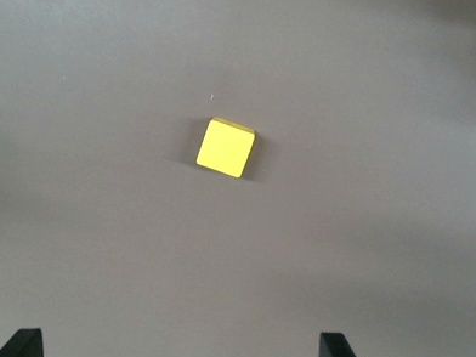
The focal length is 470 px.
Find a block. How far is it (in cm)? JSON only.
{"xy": [228, 141], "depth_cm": 48.9}
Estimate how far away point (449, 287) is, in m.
0.55
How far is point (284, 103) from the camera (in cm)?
52.4
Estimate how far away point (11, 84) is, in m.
0.55
